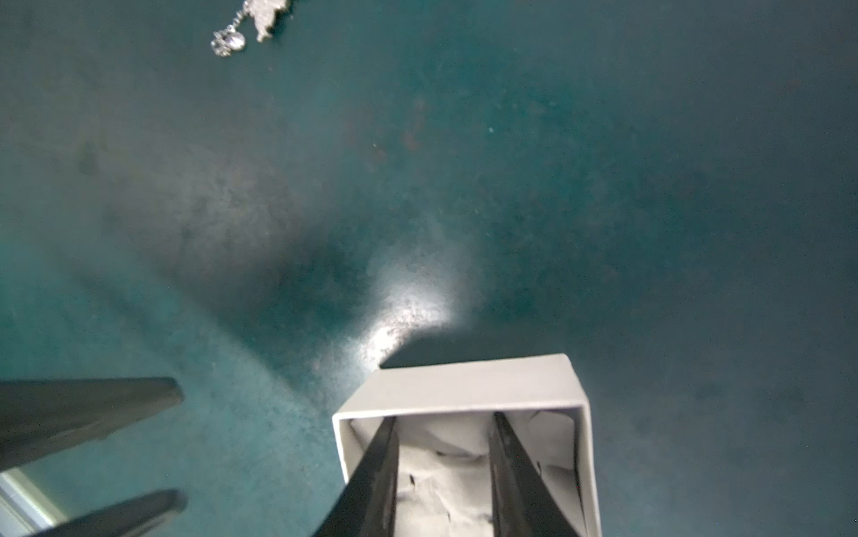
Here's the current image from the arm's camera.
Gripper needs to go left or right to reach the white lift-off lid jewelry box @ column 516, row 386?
Right.
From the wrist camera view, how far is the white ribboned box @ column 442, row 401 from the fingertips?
1.1 cm.
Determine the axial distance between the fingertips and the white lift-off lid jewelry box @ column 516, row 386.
0.5 cm.
